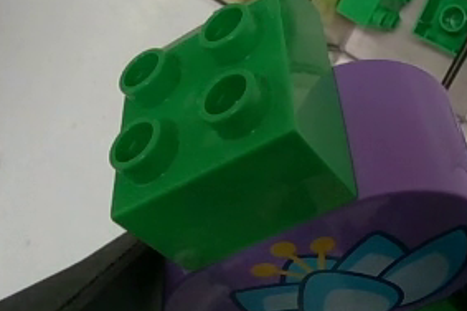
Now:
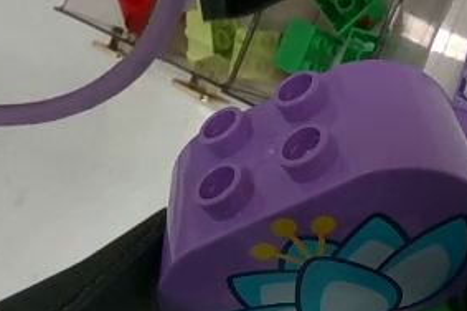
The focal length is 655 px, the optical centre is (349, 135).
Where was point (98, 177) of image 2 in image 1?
[80, 137]
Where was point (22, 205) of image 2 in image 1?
[2, 170]
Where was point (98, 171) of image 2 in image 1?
[79, 129]
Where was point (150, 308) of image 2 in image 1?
on the gripper
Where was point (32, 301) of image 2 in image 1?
on the gripper
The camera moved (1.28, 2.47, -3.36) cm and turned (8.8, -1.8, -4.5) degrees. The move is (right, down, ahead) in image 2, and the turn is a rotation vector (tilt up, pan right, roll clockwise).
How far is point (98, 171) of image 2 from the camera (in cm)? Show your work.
Same point in image 1: (79, 129)
Lens distortion: small
Without the rotation = (79, 129) rotated by (-8.8, 1.8, 4.5) degrees = (98, 209)
Disparity in y = 209 - 171 = 38 px
Pixels from centre = 209 - 135 = 74 px
Depth = (focal length · move down - pixels from centre · move ahead) / disparity = (655 · 2.47 - 74 · (-3.36)) / 38 = (1617.85 - (-248.64)) / 38 = 1866.49 / 38 = 49.1 cm
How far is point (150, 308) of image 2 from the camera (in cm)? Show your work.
Same point in image 1: it moves with the camera, so can't triangulate
Estimated depth ≈ 11.7 cm
